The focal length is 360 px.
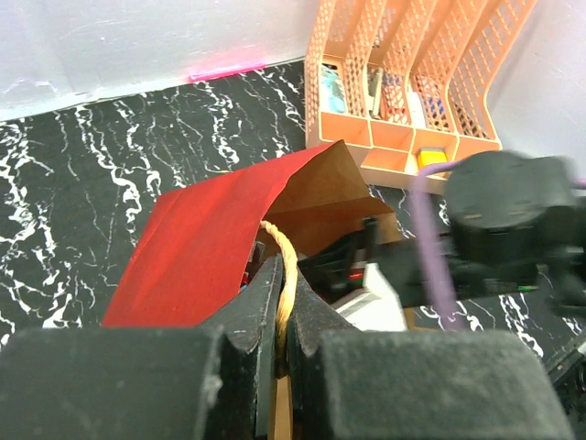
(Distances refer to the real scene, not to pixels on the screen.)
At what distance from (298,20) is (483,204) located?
0.646 metres

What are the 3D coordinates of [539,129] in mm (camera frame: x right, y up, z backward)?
(507, 185, -709)

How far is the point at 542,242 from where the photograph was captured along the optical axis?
0.677 ft

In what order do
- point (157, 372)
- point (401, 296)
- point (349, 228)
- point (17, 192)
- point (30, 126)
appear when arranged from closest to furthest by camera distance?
point (157, 372) → point (401, 296) → point (349, 228) → point (17, 192) → point (30, 126)

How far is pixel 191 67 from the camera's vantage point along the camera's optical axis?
0.664 meters

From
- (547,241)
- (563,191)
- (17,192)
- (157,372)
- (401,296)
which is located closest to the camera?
(157,372)

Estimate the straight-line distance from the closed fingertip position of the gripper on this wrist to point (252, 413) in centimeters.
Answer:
9.0

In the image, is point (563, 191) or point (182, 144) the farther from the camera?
point (182, 144)

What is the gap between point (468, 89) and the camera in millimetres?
711

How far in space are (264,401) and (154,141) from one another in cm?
58.3

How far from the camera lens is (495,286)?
0.251 metres

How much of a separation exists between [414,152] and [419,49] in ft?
0.832

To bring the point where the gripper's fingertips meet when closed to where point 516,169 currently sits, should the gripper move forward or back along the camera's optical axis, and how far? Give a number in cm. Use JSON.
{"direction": "forward", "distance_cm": 5.3}

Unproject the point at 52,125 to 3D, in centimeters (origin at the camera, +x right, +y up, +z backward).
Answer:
(-36.7, 15.3, -55.7)

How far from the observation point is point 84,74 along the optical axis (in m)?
0.574

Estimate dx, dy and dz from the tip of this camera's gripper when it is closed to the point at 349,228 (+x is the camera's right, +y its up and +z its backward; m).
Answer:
(0.059, 0.013, -0.178)

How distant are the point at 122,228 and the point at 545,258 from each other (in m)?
0.477

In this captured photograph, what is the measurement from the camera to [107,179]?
0.530 m

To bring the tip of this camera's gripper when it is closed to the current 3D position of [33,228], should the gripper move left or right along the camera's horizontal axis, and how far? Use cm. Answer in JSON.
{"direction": "left", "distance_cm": 33.4}

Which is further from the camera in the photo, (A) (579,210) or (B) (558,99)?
(B) (558,99)

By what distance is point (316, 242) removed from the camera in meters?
0.334

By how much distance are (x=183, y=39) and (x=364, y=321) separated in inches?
23.17

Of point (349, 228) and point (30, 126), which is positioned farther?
point (30, 126)

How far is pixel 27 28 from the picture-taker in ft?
1.598

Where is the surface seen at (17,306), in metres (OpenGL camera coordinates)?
(-0.319, -0.100, -0.421)

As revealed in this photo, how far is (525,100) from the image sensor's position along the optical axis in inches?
28.15

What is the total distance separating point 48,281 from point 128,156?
8.55 inches
